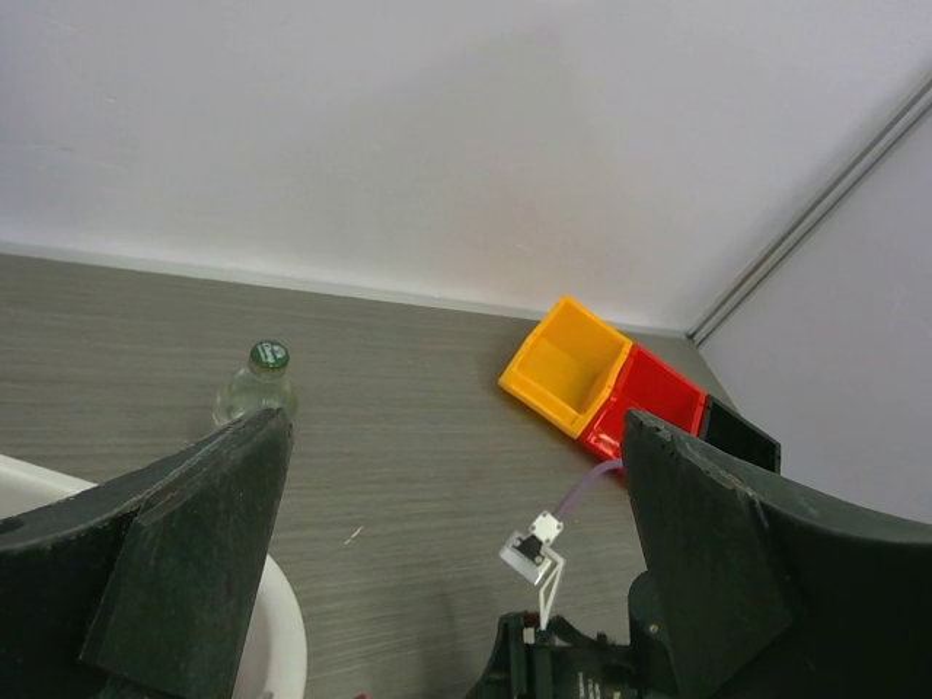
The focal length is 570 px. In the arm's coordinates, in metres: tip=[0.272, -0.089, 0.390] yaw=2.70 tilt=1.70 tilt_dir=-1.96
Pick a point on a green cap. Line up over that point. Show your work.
Green cap: pixel (270, 353)
Where the gripper would land: below the image
Gap right in the image ~ -0.062 m
Gap up in the image ~ 0.209 m
Image right, in the arm's axes = (cos(yaw), sin(yaw)) = (cos(2.70), sin(2.70)) = (-0.904, 0.427)
Image up, in the arm's axes = (-sin(yaw), cos(yaw)) = (-0.427, -0.904)
Move = gap right * image right + gap up * image up = -0.062 * (-0.904, 0.427) + 0.209 * (-0.427, -0.904) = (-0.033, -0.215) m
Goal = tip + move = (0.272, -0.089) + (-0.033, -0.215) = (0.239, -0.304) m
Length of the move = sqrt((-0.033)**2 + (-0.215)**2) = 0.218 m
Lined up before moving (within 0.02 m)? 0.218 >= 0.02, so no
